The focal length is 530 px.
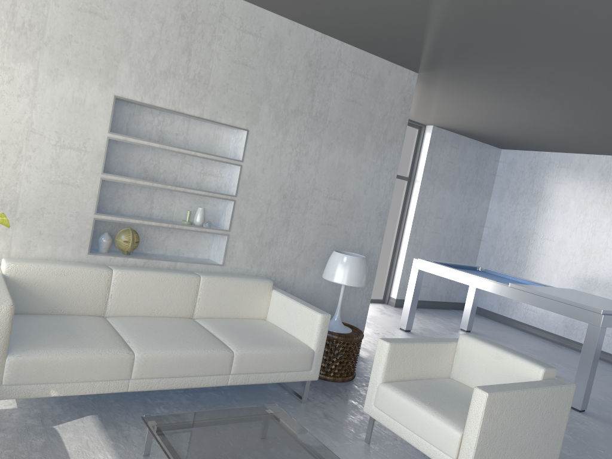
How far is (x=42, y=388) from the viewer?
2.46m

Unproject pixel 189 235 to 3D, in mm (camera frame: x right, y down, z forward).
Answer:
(-850, 41, 3854)

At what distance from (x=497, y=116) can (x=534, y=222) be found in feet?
7.76

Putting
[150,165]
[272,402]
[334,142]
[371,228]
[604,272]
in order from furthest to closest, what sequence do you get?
[604,272]
[371,228]
[334,142]
[150,165]
[272,402]

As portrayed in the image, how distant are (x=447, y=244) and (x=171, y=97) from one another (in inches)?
206

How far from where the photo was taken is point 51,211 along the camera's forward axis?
10.2 feet

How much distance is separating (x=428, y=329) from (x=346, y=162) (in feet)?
9.45

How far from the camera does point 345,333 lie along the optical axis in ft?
13.0

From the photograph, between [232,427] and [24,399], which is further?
[24,399]

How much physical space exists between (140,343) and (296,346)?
0.95 meters

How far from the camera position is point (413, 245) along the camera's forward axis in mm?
7241

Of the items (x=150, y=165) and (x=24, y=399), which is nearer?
(x=24, y=399)

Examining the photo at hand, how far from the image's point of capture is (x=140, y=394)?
3.06 meters

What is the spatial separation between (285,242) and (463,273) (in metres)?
2.20

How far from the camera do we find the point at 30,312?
293cm

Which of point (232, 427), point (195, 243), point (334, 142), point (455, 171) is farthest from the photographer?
point (455, 171)

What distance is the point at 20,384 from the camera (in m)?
2.39

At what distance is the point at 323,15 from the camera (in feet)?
11.6

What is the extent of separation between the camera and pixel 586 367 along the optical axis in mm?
4290

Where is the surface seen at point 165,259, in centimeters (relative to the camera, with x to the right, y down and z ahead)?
(-96, 20, 362)

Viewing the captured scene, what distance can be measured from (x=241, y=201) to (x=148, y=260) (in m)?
0.77

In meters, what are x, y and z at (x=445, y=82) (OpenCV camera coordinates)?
(1.23, -1.30, 4.68)

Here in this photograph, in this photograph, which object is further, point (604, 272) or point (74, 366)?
point (604, 272)
